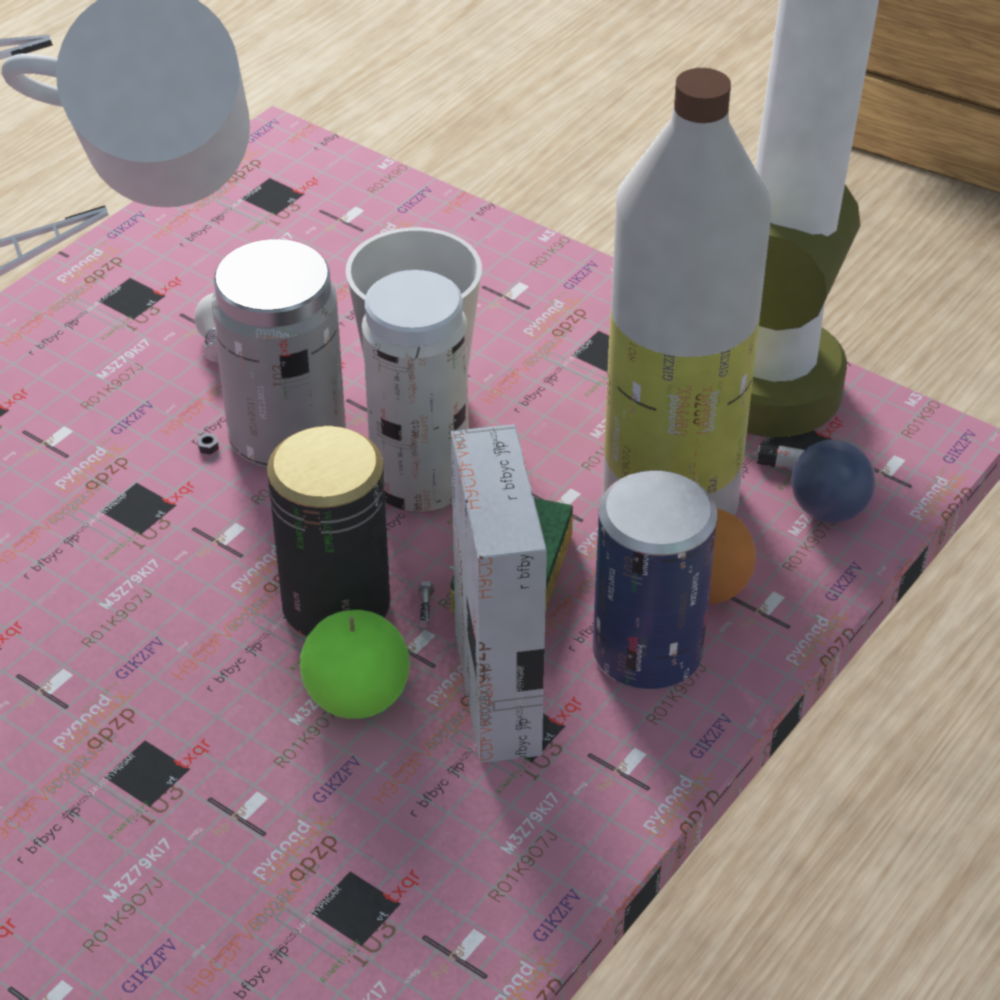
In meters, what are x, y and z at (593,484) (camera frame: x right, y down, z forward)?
(0.061, -0.010, 1.343)

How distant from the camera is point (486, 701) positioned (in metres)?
1.14

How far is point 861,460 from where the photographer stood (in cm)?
129.0

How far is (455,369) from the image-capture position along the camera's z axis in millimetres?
1249

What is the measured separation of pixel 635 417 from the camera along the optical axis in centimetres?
124.2

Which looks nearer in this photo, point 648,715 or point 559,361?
point 648,715

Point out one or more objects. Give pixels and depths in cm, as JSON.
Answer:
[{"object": "nut", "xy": [207, 443], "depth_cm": 137.1}, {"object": "bottle", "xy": [686, 298], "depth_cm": 116.6}]

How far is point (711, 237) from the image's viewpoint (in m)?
1.14

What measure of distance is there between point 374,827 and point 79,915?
165 mm

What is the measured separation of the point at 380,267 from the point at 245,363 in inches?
4.96

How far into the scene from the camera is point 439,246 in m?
1.35

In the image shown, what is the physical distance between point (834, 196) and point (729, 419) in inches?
6.07

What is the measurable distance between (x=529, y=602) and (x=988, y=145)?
206.0 centimetres

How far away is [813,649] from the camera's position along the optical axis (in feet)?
4.07

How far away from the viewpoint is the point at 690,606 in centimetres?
117.2

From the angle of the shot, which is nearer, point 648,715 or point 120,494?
point 648,715

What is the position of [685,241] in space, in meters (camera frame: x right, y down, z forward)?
(0.102, -0.142, 1.141)

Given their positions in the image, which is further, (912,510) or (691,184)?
(912,510)
